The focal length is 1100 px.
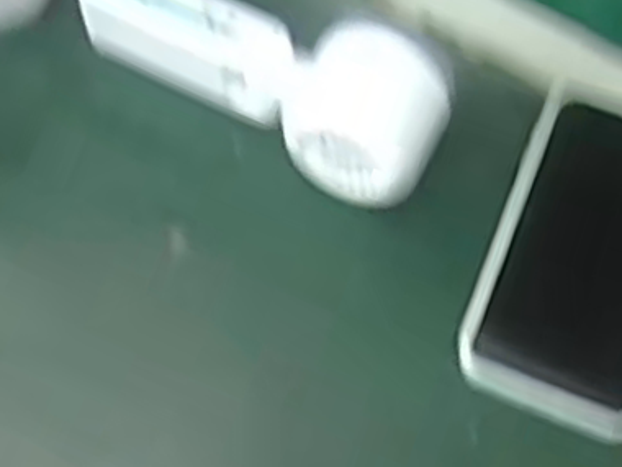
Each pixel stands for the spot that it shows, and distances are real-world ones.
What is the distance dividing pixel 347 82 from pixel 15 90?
0.148 meters

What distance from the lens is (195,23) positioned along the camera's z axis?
46.7 cm

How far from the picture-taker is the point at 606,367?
44.4 cm

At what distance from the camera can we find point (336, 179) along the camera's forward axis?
0.454m

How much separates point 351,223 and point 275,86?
0.215 ft

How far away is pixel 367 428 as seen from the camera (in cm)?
43.3

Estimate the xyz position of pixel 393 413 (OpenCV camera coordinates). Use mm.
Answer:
(32, 69, 433)

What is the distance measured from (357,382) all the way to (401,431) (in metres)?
0.026

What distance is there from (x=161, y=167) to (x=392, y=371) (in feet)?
0.422

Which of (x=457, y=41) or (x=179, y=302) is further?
(x=457, y=41)

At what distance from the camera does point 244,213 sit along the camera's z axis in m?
0.464

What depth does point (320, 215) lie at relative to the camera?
465mm

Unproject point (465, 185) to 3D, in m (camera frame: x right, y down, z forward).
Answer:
(0.065, -0.020, 0.466)

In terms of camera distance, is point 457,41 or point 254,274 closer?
point 254,274

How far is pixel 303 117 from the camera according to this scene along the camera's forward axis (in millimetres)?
449

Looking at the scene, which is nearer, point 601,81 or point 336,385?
point 336,385

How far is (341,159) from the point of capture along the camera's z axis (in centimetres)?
45.1

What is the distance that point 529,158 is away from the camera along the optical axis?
472 millimetres

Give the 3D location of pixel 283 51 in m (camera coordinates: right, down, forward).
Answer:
(-0.011, -0.076, 0.453)

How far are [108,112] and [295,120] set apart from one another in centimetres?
8.6

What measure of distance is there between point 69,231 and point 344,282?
11.5 cm
